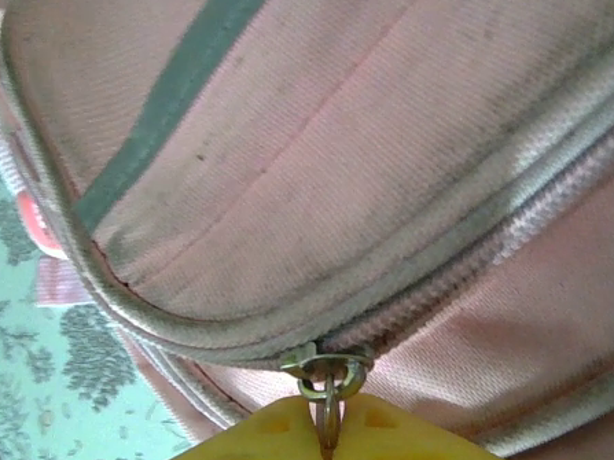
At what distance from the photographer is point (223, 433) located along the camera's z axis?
0.08 metres

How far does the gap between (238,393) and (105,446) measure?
162mm

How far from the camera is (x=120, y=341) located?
9.97 inches

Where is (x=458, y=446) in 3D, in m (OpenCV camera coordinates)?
(0.020, 0.029, 0.072)

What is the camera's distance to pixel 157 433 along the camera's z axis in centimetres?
23.3

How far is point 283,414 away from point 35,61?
0.12 m

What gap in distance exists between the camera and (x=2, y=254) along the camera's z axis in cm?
31.0

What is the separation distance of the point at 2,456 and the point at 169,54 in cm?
25.6

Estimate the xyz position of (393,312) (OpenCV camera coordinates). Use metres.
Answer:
(0.013, 0.013, 0.083)

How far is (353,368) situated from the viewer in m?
0.08

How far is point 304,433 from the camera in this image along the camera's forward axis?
78 millimetres

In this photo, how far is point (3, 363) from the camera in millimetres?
292

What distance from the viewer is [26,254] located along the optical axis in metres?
0.30

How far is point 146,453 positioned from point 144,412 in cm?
1.7

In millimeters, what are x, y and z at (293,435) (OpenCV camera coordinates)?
(-2, 30, 77)

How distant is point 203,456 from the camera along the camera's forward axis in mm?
72
